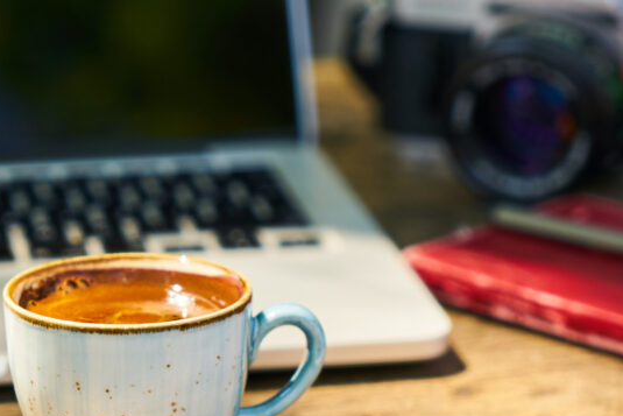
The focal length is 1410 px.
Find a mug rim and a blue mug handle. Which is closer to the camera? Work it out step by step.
Mug rim: at (124, 328), depth ≈ 31.4 cm
Blue mug handle: at (297, 378), depth ≈ 35.2 cm
Comparison: 31.4 < 35.2
Closer to the camera: mug rim
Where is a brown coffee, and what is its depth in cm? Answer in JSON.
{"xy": [129, 295], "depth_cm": 34.7}
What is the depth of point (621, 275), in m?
0.47
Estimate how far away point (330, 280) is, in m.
0.45
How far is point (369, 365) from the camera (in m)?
0.43
